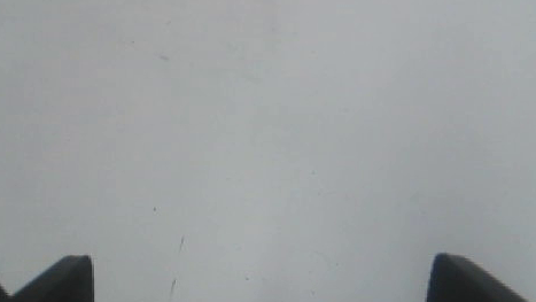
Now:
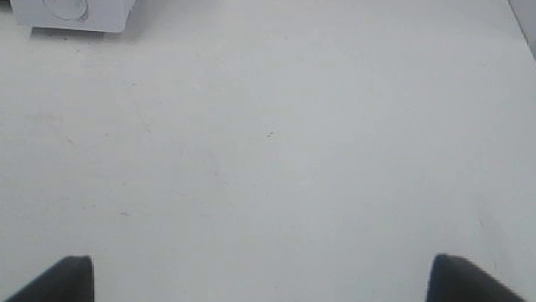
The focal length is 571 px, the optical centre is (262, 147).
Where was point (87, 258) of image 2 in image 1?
on the gripper
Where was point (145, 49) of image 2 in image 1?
out of view
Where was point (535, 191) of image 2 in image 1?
out of view
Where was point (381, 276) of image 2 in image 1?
[421, 185]
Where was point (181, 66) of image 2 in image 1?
out of view
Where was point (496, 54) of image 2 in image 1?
out of view
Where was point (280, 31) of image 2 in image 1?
out of view
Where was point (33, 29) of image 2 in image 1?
out of view
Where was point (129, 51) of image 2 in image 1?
out of view
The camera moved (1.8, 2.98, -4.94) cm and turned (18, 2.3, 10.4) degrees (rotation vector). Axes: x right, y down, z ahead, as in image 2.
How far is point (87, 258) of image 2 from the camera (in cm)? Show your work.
Match in image 1: it moves with the camera, so can't triangulate
Estimated depth ≈ 11.1 cm
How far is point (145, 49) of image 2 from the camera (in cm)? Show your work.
Match in image 1: out of view, so can't triangulate
Estimated depth ≈ 52.6 cm
